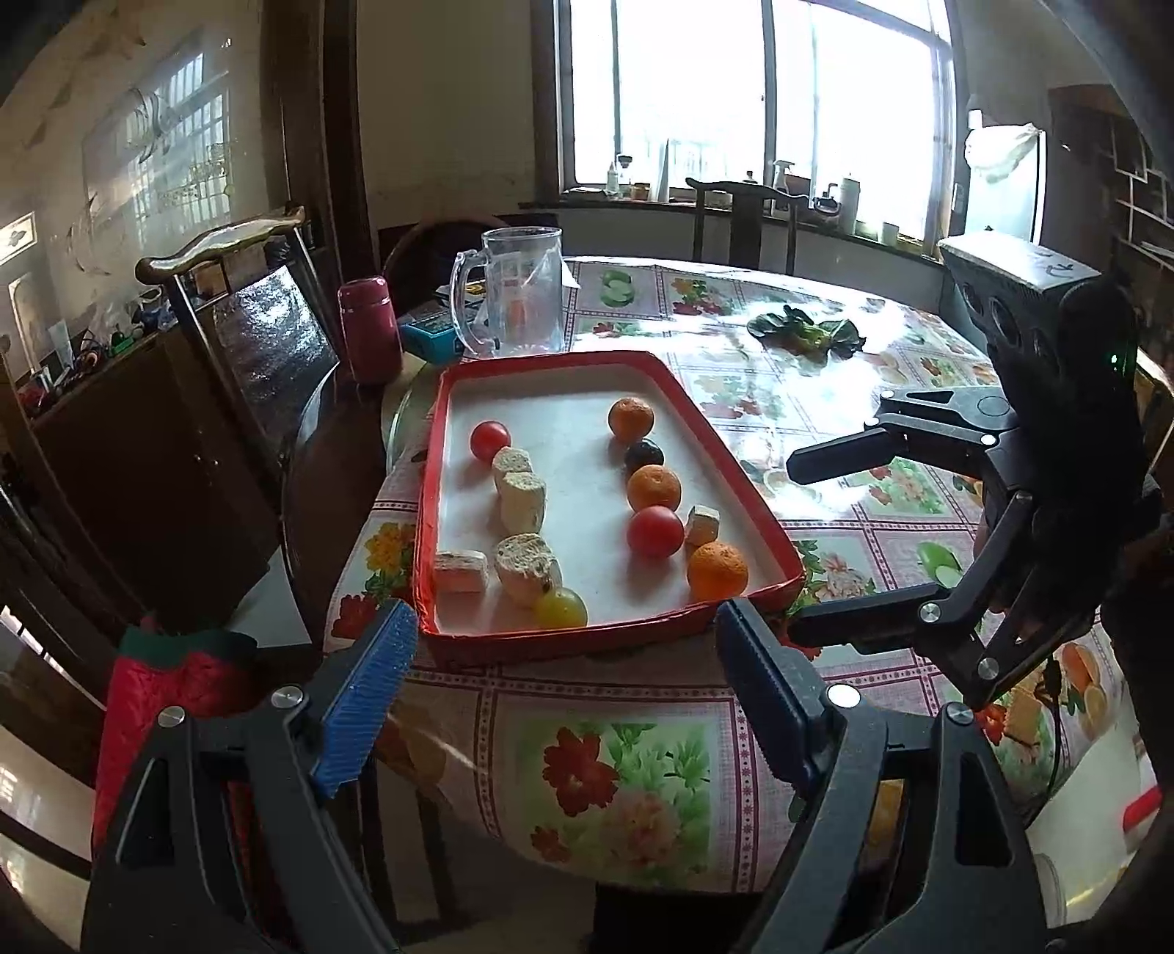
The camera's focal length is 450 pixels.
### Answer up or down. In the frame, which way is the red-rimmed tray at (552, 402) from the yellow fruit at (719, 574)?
Up

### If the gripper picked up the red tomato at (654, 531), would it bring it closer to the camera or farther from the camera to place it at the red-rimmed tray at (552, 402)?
Farther

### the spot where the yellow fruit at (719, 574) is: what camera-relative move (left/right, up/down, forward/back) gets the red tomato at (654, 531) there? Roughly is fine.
Right: 3 cm, down: 2 cm, back: 3 cm

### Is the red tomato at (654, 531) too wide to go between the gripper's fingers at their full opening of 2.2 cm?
Yep

